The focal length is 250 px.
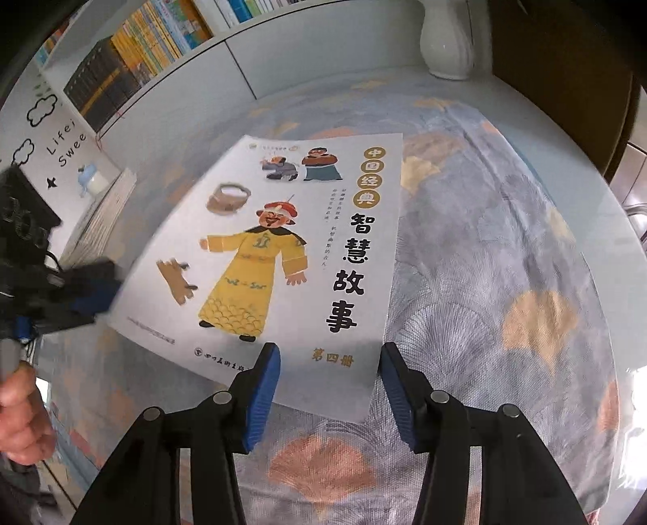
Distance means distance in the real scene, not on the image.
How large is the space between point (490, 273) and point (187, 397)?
191mm

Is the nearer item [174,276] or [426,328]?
[426,328]

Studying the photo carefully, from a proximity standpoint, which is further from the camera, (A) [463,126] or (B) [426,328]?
(A) [463,126]

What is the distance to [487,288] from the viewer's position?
0.11 meters

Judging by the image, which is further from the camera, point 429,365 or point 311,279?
point 311,279

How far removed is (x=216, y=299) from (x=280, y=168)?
0.12 metres

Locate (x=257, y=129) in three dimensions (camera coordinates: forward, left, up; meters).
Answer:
(0.272, 0.091, 0.204)

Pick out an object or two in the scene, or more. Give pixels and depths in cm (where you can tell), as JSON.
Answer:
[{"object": "white picture book", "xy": [283, 242], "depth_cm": 15.1}, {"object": "white vase", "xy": [445, 40]}, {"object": "patterned tablecloth", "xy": [506, 263], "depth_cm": 10.9}, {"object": "brown cabinet", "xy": [566, 81]}]

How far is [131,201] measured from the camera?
0.33 meters

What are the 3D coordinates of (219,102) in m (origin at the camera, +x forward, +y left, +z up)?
(0.391, 0.229, 0.393)

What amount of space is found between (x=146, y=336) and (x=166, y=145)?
57.1 cm

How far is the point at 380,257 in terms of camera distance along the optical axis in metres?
0.13

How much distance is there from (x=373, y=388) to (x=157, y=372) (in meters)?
0.15

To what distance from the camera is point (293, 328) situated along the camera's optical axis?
12.3cm

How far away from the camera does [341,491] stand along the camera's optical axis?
0.289ft

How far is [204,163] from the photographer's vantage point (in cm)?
27.3

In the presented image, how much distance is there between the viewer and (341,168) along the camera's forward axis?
0.572 feet

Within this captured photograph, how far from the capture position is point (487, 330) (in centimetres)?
10.2
